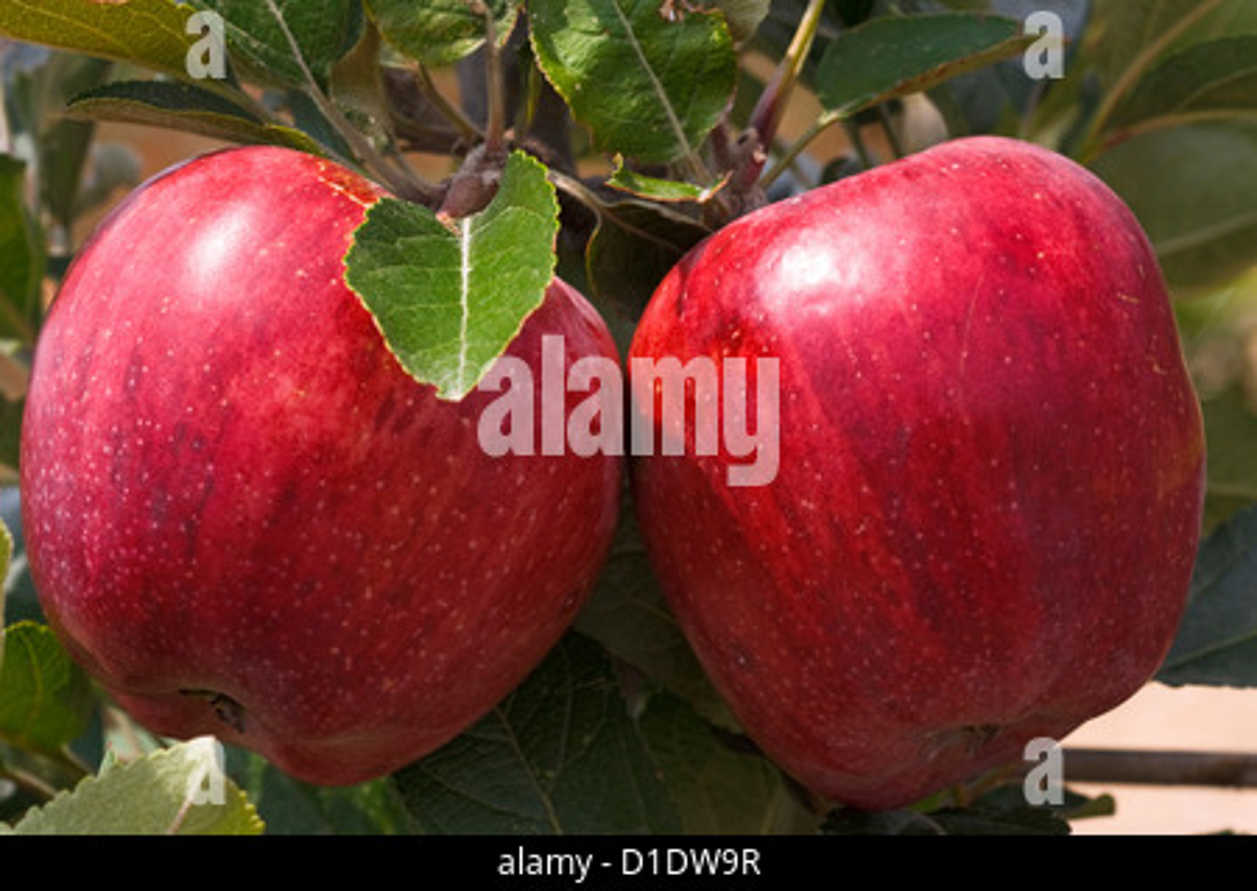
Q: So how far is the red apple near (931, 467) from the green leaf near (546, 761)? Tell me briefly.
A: Around 88 mm.
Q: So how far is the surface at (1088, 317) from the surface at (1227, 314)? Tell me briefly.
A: Around 112 mm.
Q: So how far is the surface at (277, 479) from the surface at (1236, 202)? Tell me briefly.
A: Around 183 mm.
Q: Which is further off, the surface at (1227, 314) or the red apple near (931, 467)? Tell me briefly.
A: The farther one is the surface at (1227, 314).
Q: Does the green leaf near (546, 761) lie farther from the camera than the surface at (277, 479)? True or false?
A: true
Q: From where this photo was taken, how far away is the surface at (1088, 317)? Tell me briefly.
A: Close to 305 mm.
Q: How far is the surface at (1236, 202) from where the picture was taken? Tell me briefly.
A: I'd say 409 mm.
